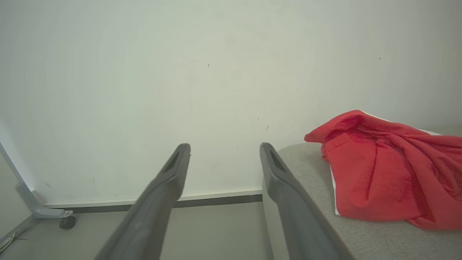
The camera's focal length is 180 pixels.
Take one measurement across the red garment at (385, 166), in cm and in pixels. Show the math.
Real size ≈ 15.4 cm
Edge pixels: (377, 220), (392, 122)
Apparent size = √((392 - 377)² + (220 - 122)²) = 99 px
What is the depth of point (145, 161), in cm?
73.6
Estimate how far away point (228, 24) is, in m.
0.531
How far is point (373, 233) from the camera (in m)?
0.240
